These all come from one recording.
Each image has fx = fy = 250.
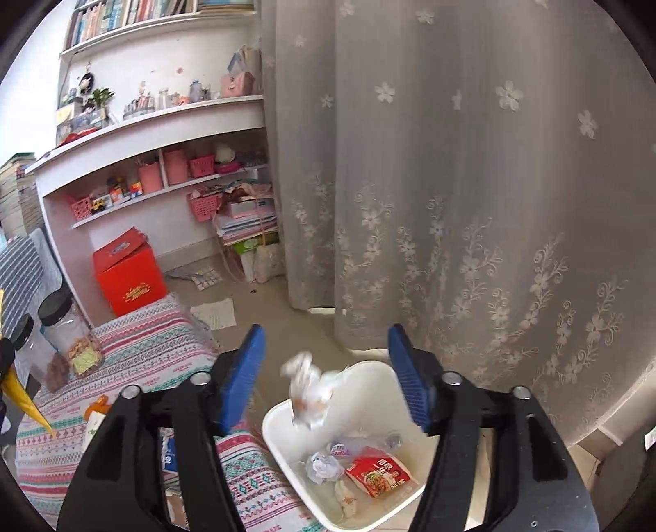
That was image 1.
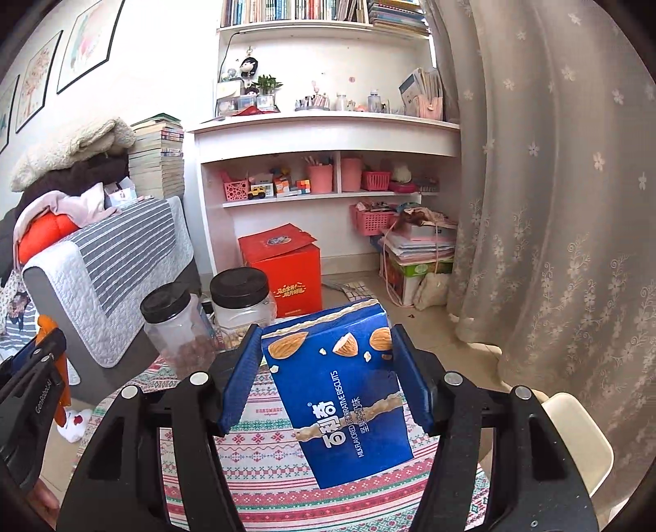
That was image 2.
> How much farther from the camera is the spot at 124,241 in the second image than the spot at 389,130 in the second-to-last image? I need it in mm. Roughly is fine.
149 millimeters
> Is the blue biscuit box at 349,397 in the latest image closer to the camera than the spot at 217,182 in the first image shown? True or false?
true
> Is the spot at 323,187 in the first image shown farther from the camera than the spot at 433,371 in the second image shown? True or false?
true
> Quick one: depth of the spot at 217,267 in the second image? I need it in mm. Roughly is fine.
831 millimeters
